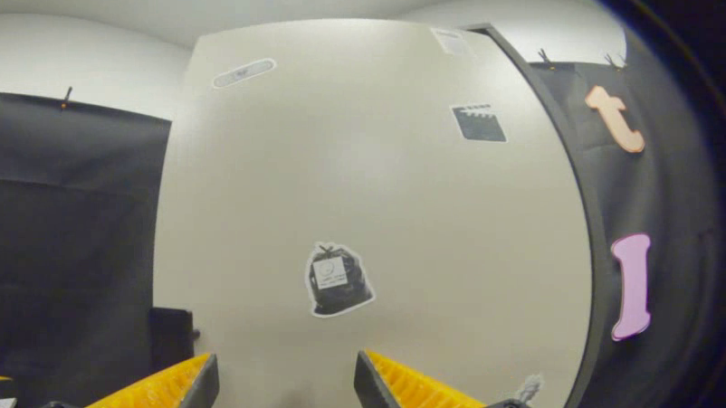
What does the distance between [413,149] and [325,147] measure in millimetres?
62

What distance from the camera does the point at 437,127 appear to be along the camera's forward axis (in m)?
0.212

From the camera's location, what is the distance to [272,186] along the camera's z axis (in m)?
0.190

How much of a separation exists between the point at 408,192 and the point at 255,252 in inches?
4.31

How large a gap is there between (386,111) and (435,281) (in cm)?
14.2

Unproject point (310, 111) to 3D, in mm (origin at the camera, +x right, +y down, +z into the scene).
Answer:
(-36, -82, 214)

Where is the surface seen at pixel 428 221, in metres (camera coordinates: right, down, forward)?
(0.043, 0.011, 0.183)

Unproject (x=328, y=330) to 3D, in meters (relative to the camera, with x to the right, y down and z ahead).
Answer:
(-0.018, 0.085, 0.156)

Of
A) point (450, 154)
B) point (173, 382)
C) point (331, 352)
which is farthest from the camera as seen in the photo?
point (450, 154)

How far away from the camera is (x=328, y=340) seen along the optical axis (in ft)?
0.505

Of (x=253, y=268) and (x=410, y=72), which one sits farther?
(x=410, y=72)

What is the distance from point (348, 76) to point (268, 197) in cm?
13.9

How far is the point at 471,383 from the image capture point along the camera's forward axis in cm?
14.2

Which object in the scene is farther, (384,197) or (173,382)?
(384,197)

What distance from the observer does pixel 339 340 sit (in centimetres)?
15.4

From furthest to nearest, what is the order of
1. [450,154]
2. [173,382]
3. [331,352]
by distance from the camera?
[450,154] → [331,352] → [173,382]

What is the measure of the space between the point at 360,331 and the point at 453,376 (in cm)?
7.0

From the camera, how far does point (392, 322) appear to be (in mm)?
159

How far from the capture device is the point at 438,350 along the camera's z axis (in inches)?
5.98

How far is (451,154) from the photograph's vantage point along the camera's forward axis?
203mm

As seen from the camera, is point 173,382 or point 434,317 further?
point 434,317

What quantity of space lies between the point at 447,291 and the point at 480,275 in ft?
0.083

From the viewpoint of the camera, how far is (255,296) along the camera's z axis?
16.3 cm
